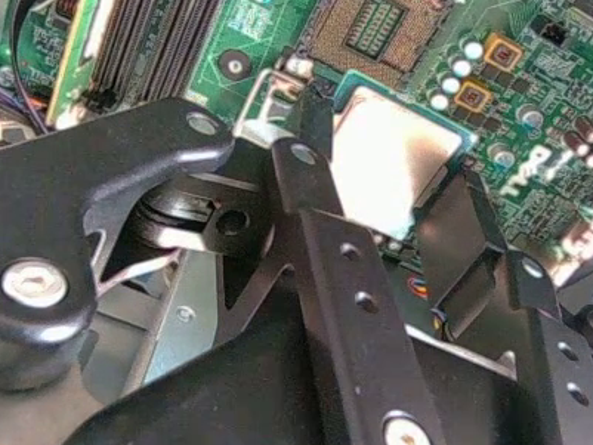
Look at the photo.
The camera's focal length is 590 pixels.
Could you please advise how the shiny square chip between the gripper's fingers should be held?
Gently, by its edges.

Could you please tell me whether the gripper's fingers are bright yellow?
No, they are black.

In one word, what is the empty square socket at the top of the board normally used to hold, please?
Processor

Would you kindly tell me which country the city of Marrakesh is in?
Marrakesh is in Morocco.

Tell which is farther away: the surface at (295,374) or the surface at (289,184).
surface at (289,184)

